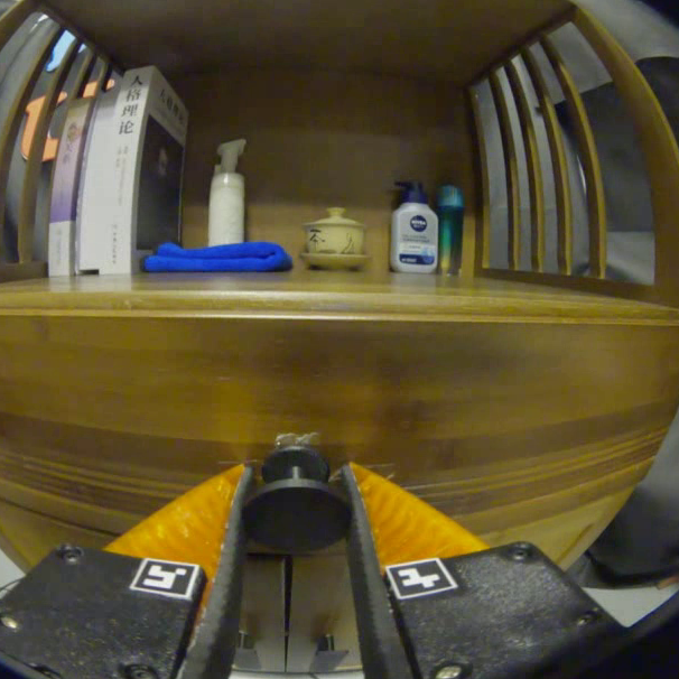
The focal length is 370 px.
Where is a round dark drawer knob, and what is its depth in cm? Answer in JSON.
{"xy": [296, 504], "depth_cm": 10.6}
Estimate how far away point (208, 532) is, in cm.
9.2
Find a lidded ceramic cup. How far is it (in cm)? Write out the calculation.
Pixel: (334, 236)
Edge pixels: (304, 237), (364, 240)
Apparent span = sqrt((364 - 304)**2 + (240 - 237)**2) = 60 px
Actual span ~ 6.8 cm
Depth = focal length * actual span / apparent span = 370 * 6.8 / 60 = 41.9 cm
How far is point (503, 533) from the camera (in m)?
0.161
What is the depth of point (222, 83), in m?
0.411
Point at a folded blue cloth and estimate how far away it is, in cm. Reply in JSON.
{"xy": [217, 257], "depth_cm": 33.6}
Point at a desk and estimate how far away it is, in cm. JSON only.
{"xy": [293, 295], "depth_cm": 13.5}
